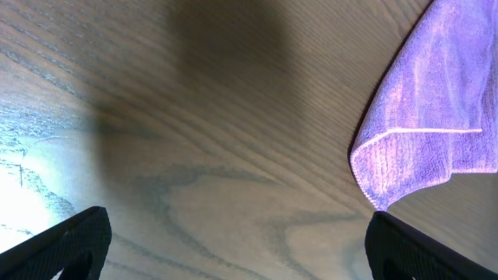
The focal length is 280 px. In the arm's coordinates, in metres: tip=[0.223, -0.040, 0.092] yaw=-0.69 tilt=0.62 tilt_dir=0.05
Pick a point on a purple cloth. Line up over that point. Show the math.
Purple cloth: pixel (429, 136)
Spot straight below the gripper: (162, 166)
Gap right in the picture ≈ 0.286 m
Gap up in the picture ≈ 0.010 m
Picture right, in the arm's axes = (cos(yaw), sin(yaw)) = (cos(-0.69), sin(-0.69)) = (0.771, -0.637)
Picture up, in the arm's axes = (-sin(yaw), cos(yaw)) = (0.637, 0.771)
Move = gap right × picture right + gap up × picture up = 0.286 × (0.771, -0.637) + 0.010 × (0.637, 0.771) = (0.227, -0.174) m
New position = tip + move = (0.223, -0.040) + (0.227, -0.174) = (0.450, -0.214) m
Length of the move = √(0.227² + (-0.174)²) = 0.286 m
Already lined up (within 0.02 m)? 0.286 ≥ 0.02, so no
